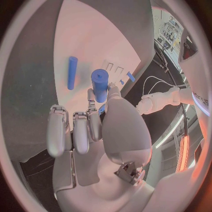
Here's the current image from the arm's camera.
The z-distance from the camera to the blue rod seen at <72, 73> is 8 cm.
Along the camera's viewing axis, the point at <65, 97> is 13 cm out.
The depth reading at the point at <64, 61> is 7 cm.
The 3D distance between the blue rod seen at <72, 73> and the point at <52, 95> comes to 7 cm.
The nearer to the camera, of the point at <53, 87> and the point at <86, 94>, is the point at <53, 87>.
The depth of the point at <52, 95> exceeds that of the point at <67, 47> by 4 cm.
